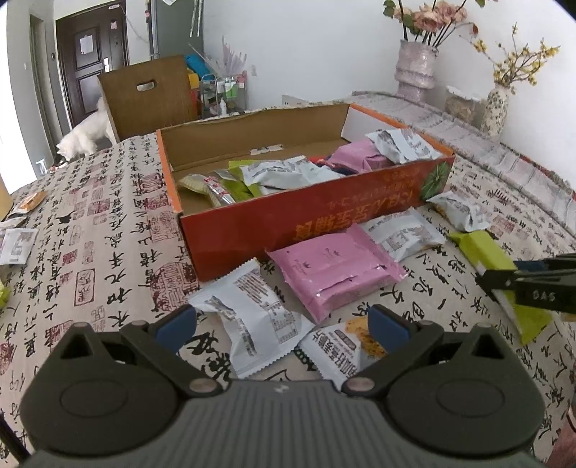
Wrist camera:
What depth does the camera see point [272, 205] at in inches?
I'd say 7.7 inches.
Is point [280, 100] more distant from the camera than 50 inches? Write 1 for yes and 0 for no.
1
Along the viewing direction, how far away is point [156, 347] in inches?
Somewhere near 2.9 inches.
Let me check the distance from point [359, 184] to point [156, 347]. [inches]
About 7.9 inches, straight-line.
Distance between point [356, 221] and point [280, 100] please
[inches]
Around 62.5 inches, point to point.
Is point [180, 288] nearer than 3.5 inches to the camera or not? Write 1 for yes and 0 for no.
0
